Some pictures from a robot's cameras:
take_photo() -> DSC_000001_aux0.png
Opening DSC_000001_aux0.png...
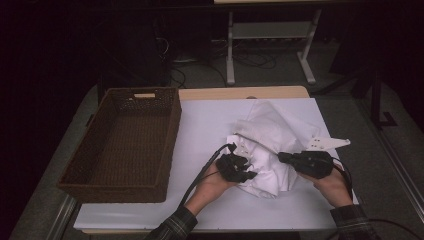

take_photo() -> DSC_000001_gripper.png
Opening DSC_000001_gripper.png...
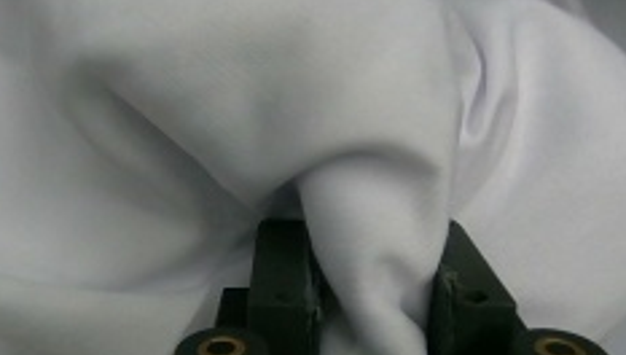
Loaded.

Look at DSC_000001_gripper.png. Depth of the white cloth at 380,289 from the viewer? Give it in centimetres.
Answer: about 8.1 centimeters
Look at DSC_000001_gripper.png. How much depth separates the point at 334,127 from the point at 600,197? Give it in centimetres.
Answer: about 2.1 centimeters
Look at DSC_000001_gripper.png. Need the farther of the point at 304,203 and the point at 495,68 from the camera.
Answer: the point at 495,68
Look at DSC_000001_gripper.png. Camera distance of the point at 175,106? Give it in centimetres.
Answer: about 8.7 centimeters
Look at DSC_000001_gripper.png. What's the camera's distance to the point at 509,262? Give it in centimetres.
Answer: about 10.4 centimeters
